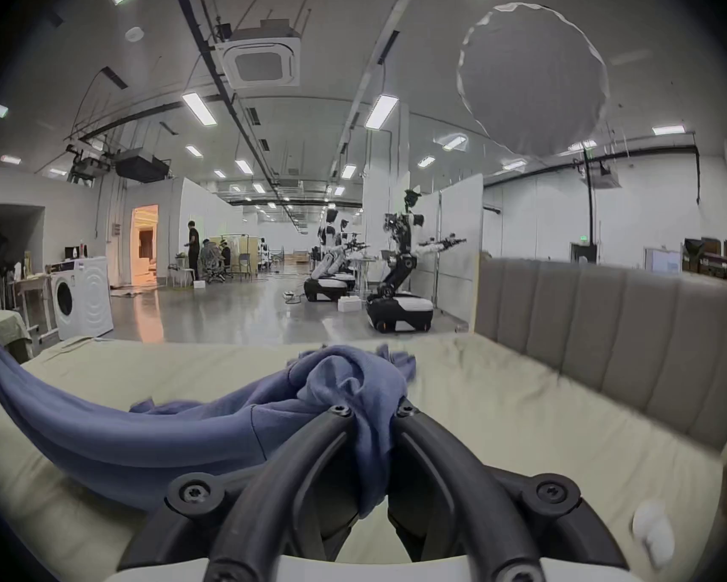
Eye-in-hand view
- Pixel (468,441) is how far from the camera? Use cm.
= 35.4
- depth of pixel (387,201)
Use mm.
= 6071
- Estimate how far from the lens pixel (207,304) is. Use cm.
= 360.4
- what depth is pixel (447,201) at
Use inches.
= 120.5
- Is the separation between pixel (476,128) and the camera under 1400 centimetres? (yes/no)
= yes
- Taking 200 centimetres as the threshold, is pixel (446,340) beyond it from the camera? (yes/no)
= no
